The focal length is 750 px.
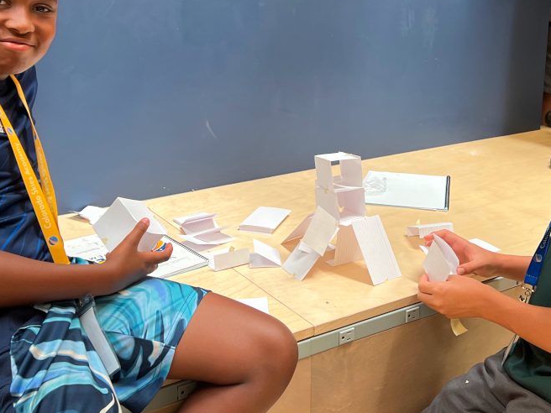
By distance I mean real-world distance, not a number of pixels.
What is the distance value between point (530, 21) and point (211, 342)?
2.38 meters

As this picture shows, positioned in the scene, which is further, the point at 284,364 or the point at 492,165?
the point at 492,165

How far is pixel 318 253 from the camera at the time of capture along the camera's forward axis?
175 cm

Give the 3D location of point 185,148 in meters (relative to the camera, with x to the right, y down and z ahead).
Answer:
(-0.29, -0.19, 2.42)

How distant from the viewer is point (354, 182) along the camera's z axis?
6.32 feet

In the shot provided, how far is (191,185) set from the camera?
247 cm

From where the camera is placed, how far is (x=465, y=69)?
299 cm

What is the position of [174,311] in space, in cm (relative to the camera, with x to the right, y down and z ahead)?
(-18, 19, 134)

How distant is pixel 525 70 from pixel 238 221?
1.66 meters

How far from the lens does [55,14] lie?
1300 mm

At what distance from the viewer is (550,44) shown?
11.2 feet

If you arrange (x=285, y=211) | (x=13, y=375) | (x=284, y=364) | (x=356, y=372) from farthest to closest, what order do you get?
(x=285, y=211) → (x=356, y=372) → (x=284, y=364) → (x=13, y=375)

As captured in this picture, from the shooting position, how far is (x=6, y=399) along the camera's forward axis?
3.57 feet

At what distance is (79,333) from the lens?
1.21 metres

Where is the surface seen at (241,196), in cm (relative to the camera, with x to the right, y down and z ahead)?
(-11, -3, 240)

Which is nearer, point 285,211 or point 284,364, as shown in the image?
point 284,364

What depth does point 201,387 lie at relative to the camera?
4.44 feet

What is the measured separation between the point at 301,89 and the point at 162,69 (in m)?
0.52

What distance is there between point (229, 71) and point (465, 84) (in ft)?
3.58

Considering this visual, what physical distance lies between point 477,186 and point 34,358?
1.73 meters

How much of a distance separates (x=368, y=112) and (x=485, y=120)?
64 centimetres

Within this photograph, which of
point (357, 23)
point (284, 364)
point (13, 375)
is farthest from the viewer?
point (357, 23)
